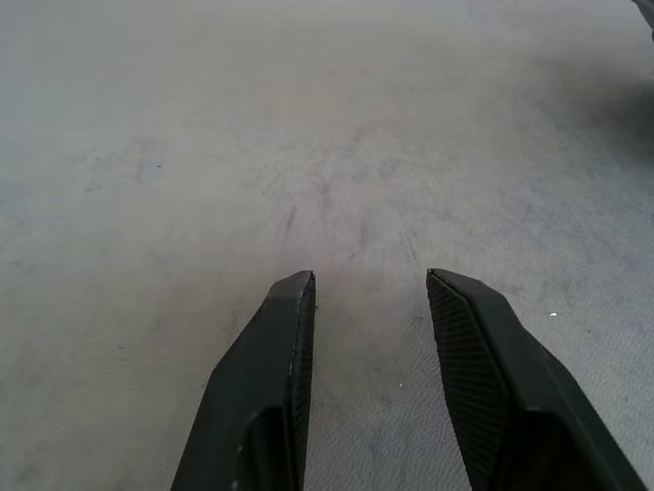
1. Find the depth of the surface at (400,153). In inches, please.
5.6 in
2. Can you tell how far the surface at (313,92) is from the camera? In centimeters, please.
17.4 cm
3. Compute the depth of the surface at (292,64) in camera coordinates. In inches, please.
7.5 in
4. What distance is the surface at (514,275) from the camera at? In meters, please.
0.124 m
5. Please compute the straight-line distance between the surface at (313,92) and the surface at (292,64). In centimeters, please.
2.9 cm
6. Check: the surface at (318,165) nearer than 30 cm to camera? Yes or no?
yes
